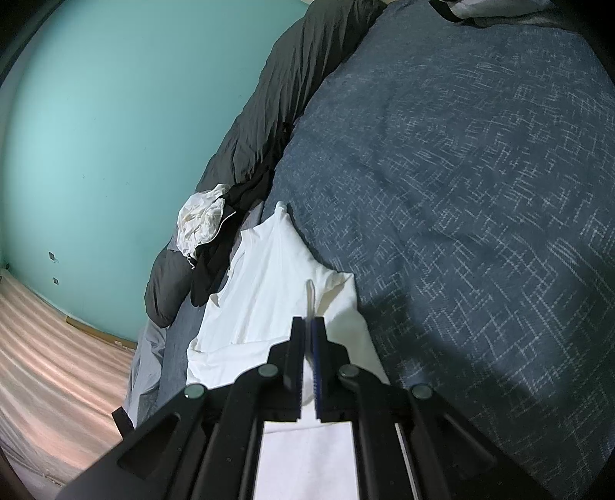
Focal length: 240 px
depth of point [467, 225]
(in meters) Answer in JSON.
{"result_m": 0.119}
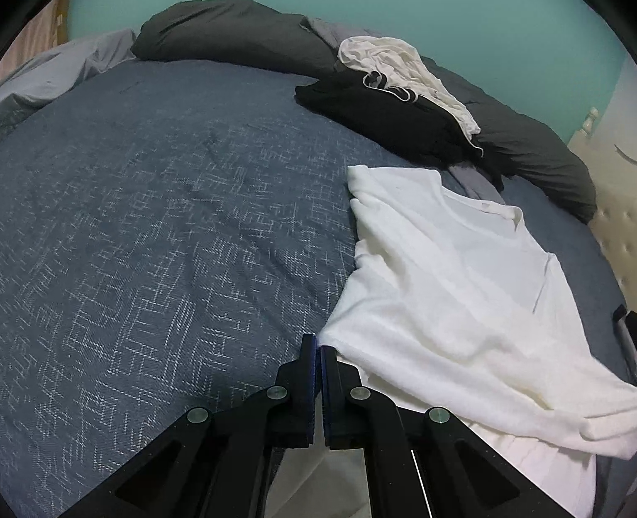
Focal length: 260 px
depth of point [208, 403]
(in meters) Answer in JSON.
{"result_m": 0.095}
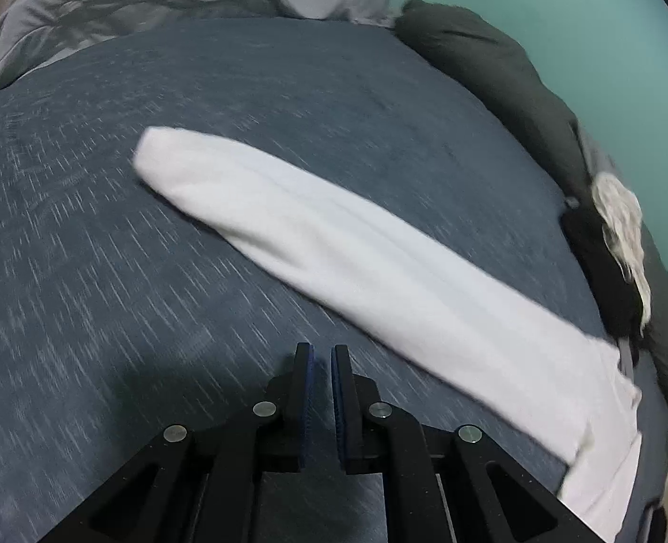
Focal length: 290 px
depth of point [528, 129]
(in meters) Answer in JSON.
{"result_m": 0.499}
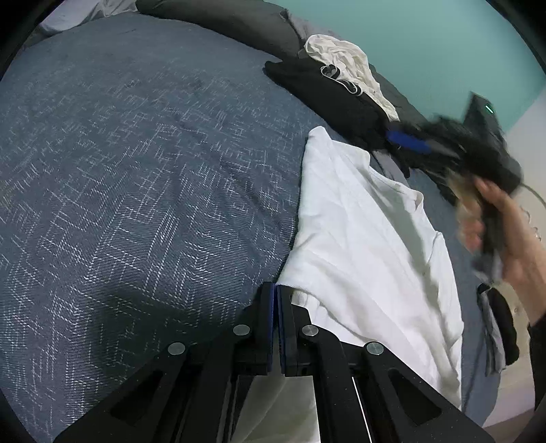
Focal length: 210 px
depth of point [118, 279]
(in meters) Answer in JSON.
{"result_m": 0.077}
